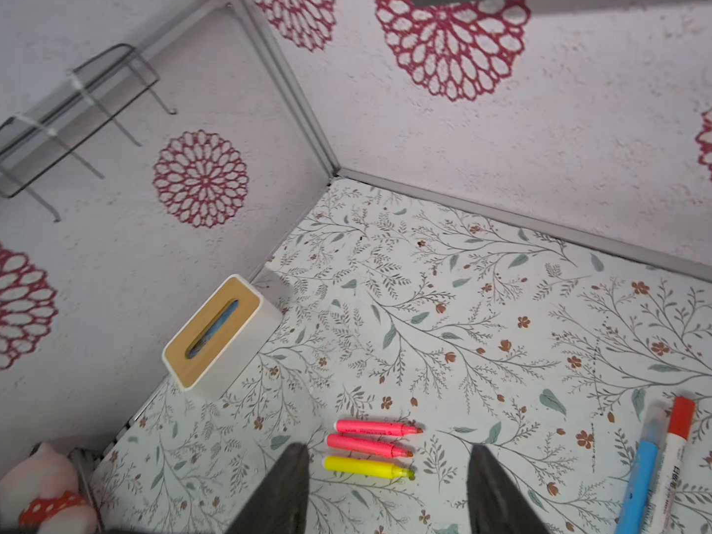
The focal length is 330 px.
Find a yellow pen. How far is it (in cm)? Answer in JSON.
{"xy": [336, 464], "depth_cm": 42.3}
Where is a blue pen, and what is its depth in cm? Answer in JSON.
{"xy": [643, 466], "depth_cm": 32.2}
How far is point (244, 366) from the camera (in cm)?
56.9
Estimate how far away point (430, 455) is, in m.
0.404
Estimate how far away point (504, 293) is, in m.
0.480
